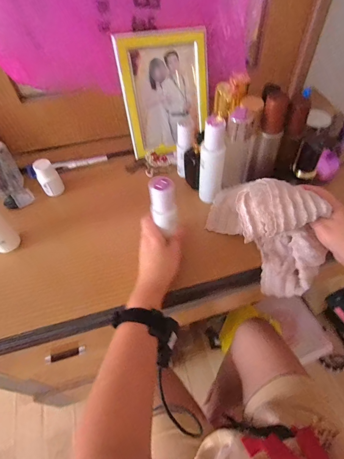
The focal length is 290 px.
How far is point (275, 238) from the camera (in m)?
0.37
